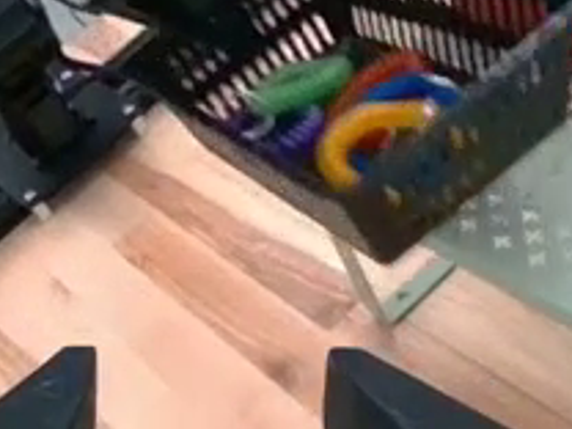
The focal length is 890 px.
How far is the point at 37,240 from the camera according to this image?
26.95 inches

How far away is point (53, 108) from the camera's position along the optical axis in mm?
698

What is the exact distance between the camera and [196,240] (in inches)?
24.53

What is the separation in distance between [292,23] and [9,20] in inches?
11.67

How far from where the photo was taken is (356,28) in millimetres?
412

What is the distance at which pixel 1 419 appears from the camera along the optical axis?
0.08m

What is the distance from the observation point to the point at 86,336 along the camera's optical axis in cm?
59.7

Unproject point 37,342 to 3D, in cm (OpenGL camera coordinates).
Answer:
(-17.6, -9.0, -60.9)

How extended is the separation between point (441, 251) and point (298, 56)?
0.11 m

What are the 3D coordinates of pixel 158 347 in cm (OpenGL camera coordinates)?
(-8.4, -8.6, -56.9)

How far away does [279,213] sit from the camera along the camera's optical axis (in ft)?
2.02

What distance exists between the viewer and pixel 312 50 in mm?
414

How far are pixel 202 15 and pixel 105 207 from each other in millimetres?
330

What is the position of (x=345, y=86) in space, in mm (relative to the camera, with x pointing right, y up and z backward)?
(23, 54, -390)

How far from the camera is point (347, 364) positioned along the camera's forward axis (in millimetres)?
100

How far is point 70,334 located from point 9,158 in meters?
0.20
